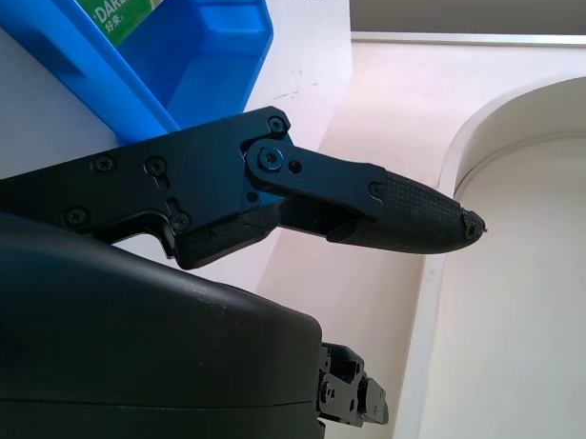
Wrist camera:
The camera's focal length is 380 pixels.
[request] From where the camera sits, does pixel (113, 74) lie nearer than pixel (462, 57)?
[reply] yep
[request] For this image, determine the depth of pixel (580, 304). Reply in plain English.
[reply] The depth at pixel (580, 304) is 76.4 cm.
[request] How long would a straight line from pixel (387, 35) to pixel (113, 74) be? Reply in plain English.
[reply] Measured in 3D, the distance from pixel (387, 35) to pixel (113, 74) is 126.1 cm.
[request] Compute the depth of pixel (481, 412) in camera coordinates. Reply in plain English.
[reply] Pixel (481, 412) has a depth from the camera of 74.0 cm.
[request] Can you tell if pixel (387, 35) is more than 70 cm away from the camera?
[reply] yep
